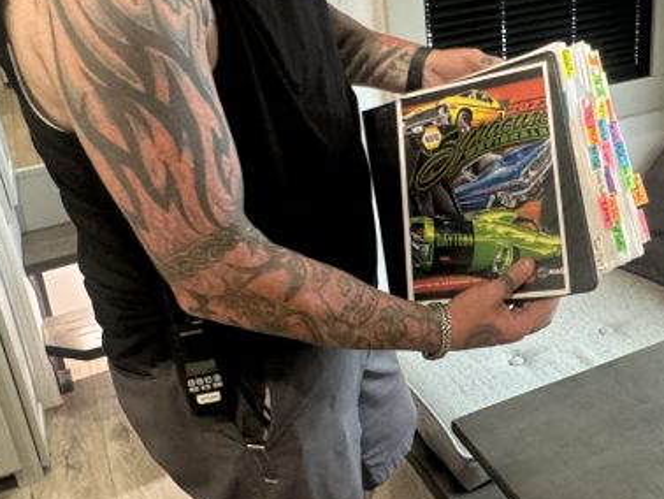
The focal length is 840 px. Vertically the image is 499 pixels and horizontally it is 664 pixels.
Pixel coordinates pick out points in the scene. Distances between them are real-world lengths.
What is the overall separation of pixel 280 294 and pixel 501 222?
332 millimetres

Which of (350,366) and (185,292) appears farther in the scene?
(350,366)

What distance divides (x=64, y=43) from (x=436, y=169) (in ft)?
1.65

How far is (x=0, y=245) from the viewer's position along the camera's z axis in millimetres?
2527

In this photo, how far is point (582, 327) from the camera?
192cm

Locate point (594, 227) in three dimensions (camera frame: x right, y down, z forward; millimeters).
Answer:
(350, -30, 1079)

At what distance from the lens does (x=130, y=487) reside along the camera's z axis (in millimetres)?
2370

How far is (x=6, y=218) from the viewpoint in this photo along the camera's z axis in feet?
9.08

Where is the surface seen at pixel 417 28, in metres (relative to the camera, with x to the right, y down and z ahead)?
(0.21, -0.54, 2.00)

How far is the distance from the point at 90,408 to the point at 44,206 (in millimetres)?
1263

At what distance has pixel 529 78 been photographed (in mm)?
1085

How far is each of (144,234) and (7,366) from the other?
4.85 feet

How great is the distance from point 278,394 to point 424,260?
0.27 metres

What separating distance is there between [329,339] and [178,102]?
1.10 feet

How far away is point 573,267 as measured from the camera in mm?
1087

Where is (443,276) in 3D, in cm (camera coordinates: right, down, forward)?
(16, 4, 116)

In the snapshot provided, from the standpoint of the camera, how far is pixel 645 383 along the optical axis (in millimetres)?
1251

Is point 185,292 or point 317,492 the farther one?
point 317,492

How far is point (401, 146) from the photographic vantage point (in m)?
1.15

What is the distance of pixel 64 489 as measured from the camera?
7.89ft
